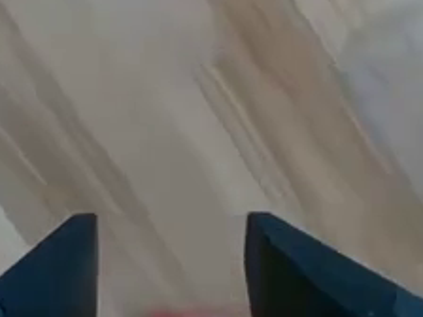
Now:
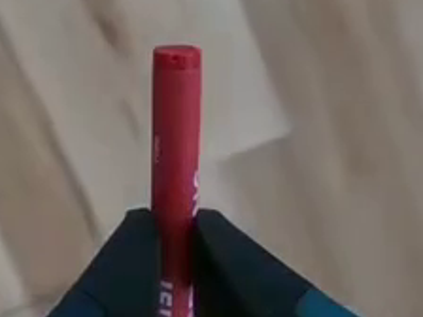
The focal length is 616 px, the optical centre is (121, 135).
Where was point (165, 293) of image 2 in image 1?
on the gripper
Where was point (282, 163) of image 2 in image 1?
out of view
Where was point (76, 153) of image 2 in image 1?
out of view
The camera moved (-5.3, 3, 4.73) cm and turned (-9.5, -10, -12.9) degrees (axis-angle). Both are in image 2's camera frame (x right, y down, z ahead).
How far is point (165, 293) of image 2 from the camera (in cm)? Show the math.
In image 1: it moves with the camera, so can't triangulate
Depth by eye ≈ 9.6 cm
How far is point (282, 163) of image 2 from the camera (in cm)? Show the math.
In image 1: out of view, so can't triangulate
Depth by eye ≈ 25.1 cm
